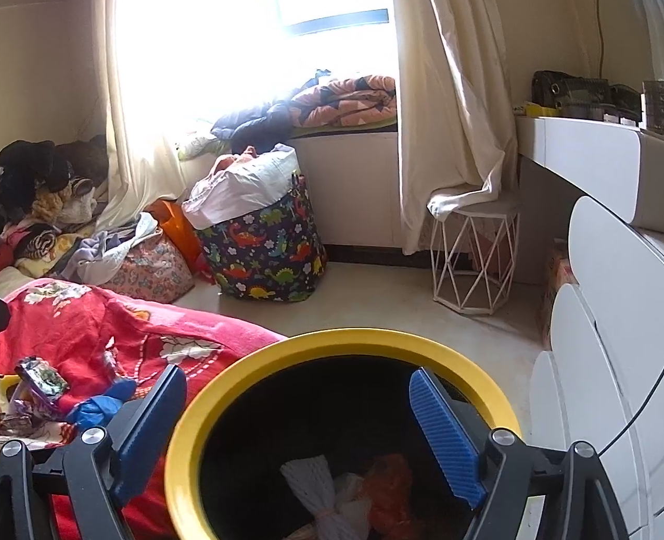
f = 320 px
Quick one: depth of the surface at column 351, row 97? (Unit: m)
1.28 m
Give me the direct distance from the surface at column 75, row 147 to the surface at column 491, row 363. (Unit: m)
2.45 m
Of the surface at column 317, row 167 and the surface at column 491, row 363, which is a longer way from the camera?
the surface at column 317, row 167
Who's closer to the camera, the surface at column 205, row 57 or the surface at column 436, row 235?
the surface at column 436, row 235
